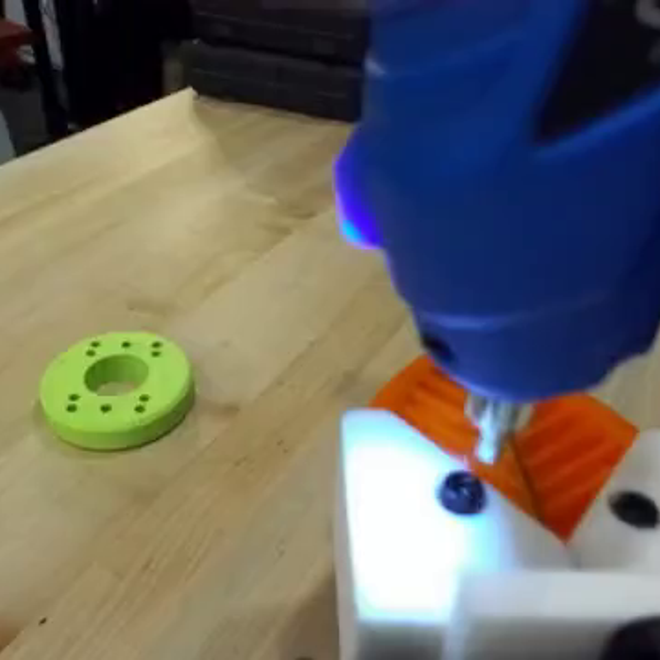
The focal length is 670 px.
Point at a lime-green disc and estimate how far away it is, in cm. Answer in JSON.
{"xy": [116, 384], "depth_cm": 41.6}
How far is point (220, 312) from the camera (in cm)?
48.8
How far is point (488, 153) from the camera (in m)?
0.092
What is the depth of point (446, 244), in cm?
10.5
